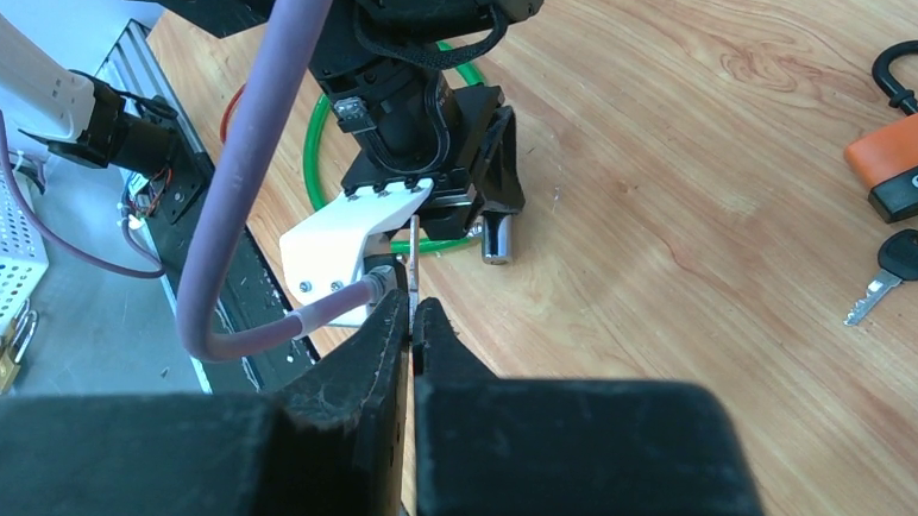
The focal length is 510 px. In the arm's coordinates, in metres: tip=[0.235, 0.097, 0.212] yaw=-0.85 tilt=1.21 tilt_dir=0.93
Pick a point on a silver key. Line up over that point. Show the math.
Silver key: pixel (885, 282)
Going straight down, the gripper lands at: (583, 348)
Error right in the picture: about 0.150 m
Error up in the picture: about 0.025 m
Picture right, in the arm's axes = (cos(yaw), sin(yaw)) = (cos(-0.85), sin(-0.85)) = (0.660, -0.751)
Picture up, in the arm's axes = (-sin(yaw), cos(yaw)) = (0.751, 0.660)
Move = error right * picture right + error up * picture up = 0.150 * (0.660, -0.751) + 0.025 * (0.751, 0.660) = (0.118, -0.096) m
New position = tip + move = (0.235, 0.097) + (0.118, -0.096) = (0.353, 0.001) m
Distance to move = sqrt(0.118^2 + (-0.096)^2) = 0.152 m
Lined up already (within 0.02 m)? 0.152 >= 0.02, so no
